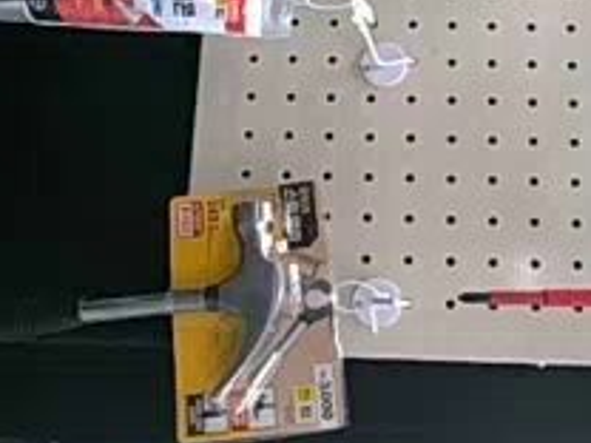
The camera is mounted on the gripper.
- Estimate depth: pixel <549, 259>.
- Approx. 16.1 inches
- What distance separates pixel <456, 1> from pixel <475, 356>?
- Approx. 10.2 inches
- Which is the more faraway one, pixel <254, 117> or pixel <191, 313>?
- Pixel <254, 117>
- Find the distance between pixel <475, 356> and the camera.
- Approx. 16.0 inches
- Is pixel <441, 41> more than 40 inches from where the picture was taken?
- No
